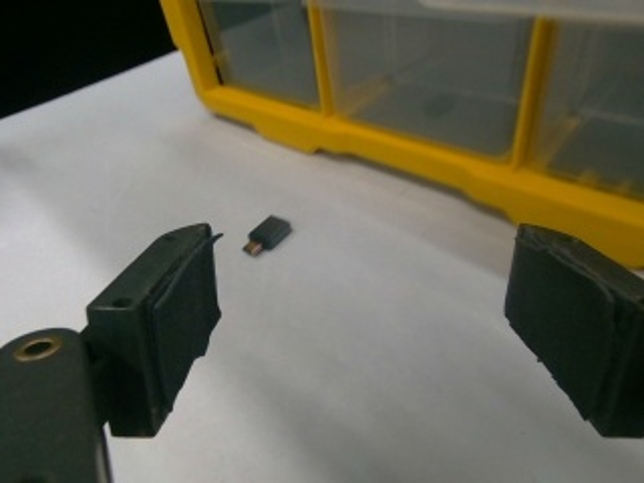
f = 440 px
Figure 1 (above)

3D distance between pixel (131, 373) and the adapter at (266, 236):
16 centimetres
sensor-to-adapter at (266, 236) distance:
22 centimetres
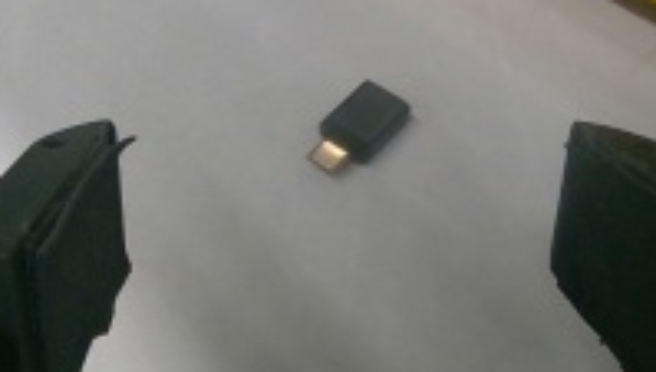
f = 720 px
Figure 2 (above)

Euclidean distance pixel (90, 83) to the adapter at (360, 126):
8 centimetres
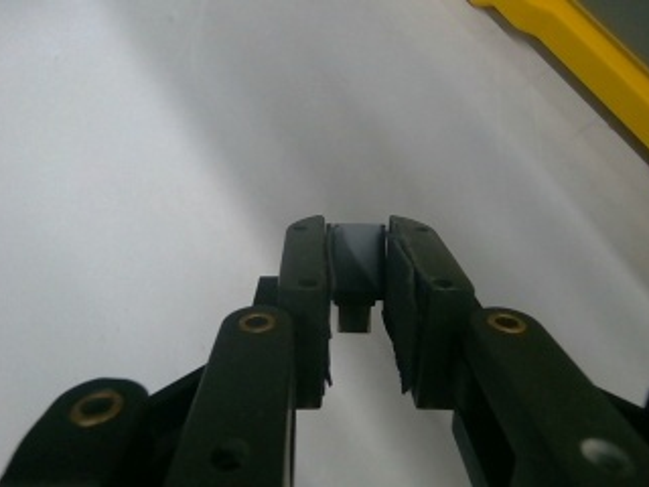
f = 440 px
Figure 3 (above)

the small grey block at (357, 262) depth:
9 centimetres
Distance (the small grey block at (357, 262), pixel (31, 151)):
16 centimetres
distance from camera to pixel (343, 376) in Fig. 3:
16 centimetres
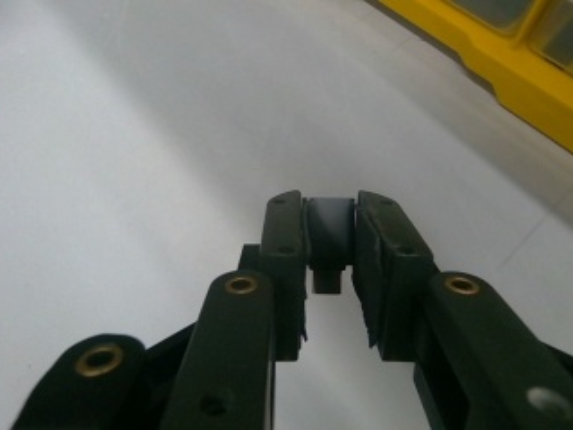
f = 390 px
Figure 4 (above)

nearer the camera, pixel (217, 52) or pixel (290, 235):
pixel (290, 235)
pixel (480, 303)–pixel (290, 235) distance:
4 centimetres
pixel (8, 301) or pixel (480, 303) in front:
pixel (480, 303)
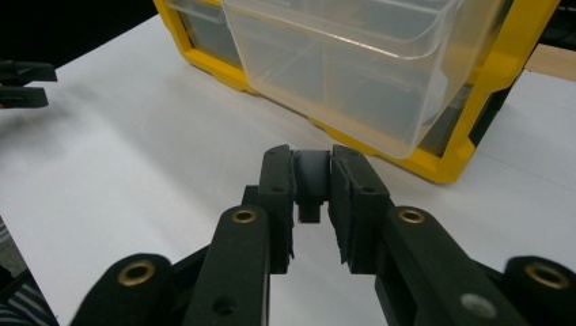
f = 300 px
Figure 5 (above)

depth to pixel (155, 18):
56 centimetres
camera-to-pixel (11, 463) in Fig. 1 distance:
5 centimetres
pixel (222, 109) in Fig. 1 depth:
33 centimetres
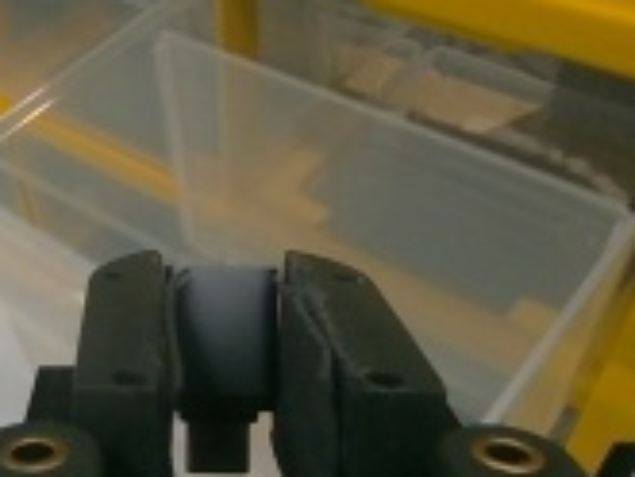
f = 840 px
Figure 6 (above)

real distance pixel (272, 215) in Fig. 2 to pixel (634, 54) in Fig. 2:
10 centimetres
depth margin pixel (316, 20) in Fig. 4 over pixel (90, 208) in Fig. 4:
4 centimetres
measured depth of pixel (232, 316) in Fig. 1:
19 centimetres
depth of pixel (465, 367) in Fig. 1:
16 centimetres
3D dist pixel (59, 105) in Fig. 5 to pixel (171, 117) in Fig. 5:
19 centimetres
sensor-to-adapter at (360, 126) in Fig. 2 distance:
17 centimetres
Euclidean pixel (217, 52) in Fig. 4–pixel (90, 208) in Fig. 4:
12 centimetres
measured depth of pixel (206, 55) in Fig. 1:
33 centimetres
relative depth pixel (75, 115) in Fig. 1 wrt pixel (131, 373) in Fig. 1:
34 centimetres
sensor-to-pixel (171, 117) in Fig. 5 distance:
37 centimetres
